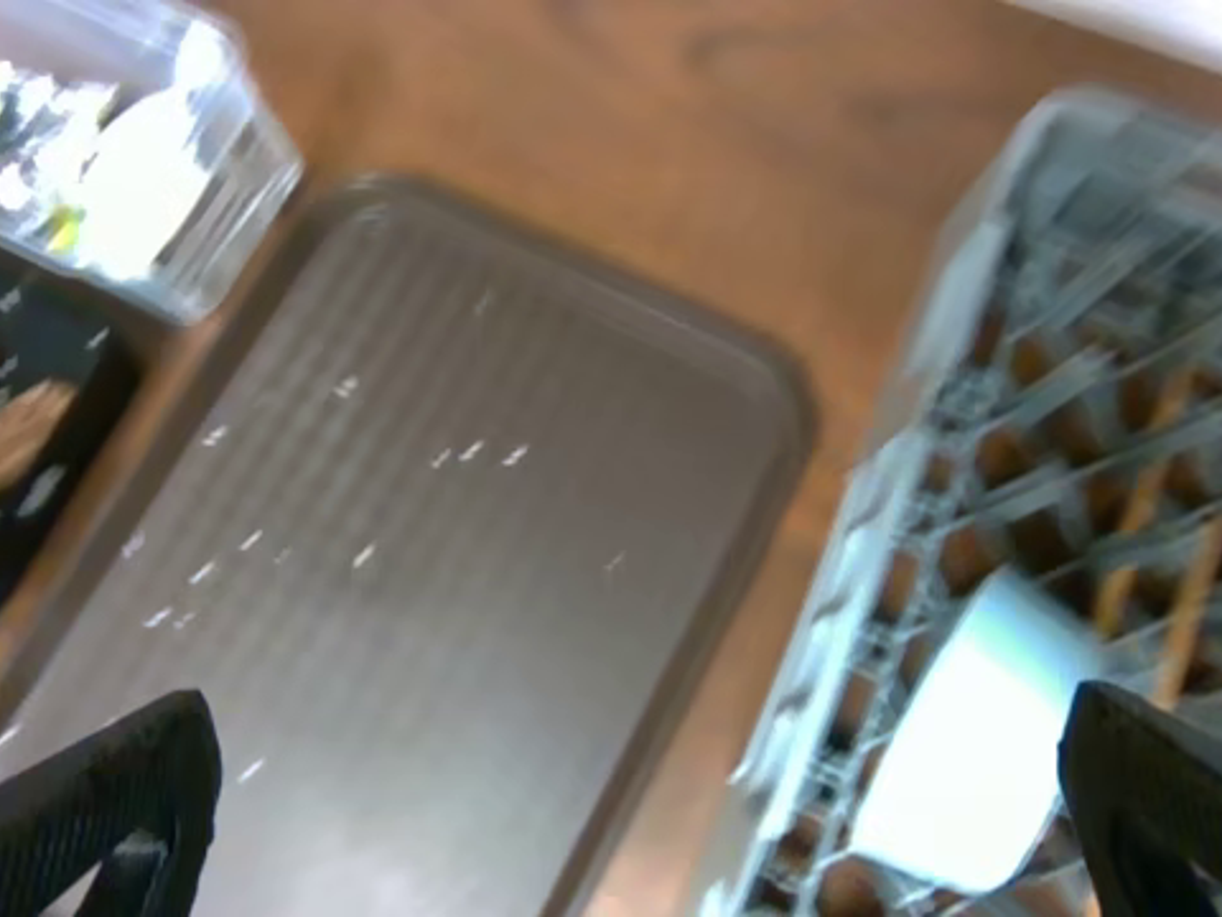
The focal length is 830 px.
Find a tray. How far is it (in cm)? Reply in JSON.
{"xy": [431, 561], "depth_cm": 41.1}
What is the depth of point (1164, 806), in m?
0.072
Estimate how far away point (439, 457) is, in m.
0.422
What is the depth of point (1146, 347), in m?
0.406
